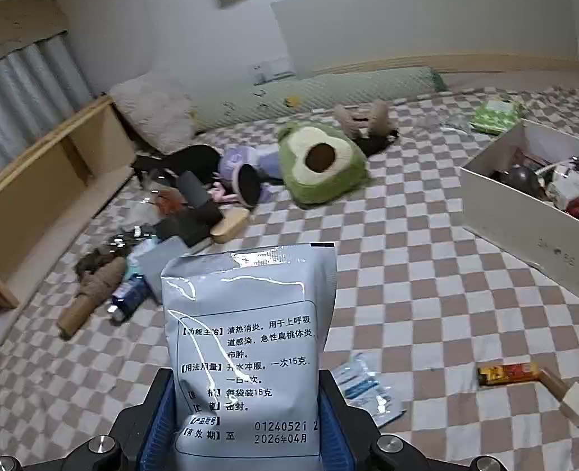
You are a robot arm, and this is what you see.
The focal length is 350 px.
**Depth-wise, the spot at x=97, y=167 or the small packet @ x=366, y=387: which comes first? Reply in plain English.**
Comparing how far the spot at x=97, y=167 and the small packet @ x=366, y=387 are from the camera, the nearer is the small packet @ x=366, y=387.

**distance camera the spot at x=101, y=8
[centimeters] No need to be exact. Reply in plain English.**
Measured from the camera, the spot at x=101, y=8 is 109 cm away.

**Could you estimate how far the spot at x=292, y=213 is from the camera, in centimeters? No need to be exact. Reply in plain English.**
From the viewpoint of this photo, the spot at x=292, y=213 is 71 cm away.

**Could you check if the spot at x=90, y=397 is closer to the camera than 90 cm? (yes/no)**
Yes.

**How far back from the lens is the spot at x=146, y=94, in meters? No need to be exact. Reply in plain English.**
The range from the camera to the spot at x=146, y=94 is 1.08 m.

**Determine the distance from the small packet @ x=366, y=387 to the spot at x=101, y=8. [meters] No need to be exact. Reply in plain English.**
The vector from the small packet @ x=366, y=387 to the spot at x=101, y=8 has a length of 1.62 m.

